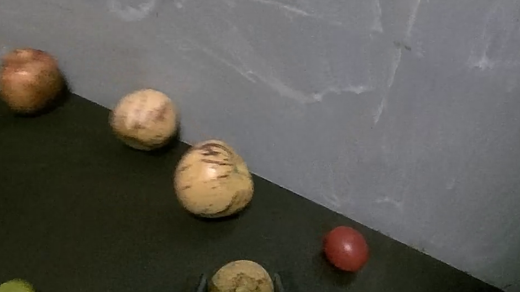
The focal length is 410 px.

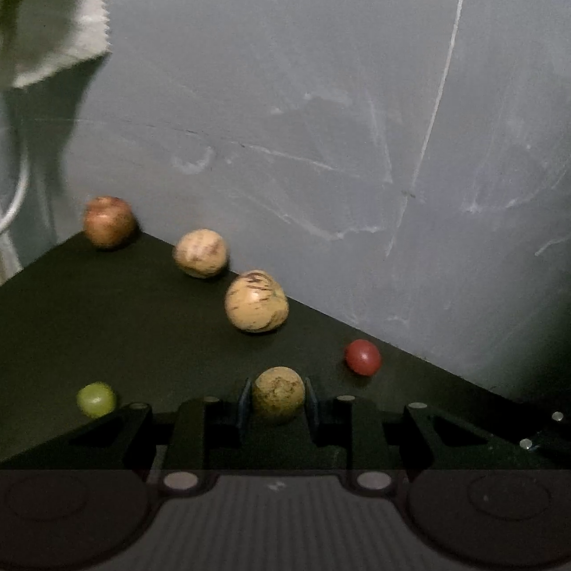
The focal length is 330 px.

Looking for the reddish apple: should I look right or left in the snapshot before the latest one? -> left
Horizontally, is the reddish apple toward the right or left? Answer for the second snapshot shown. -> left
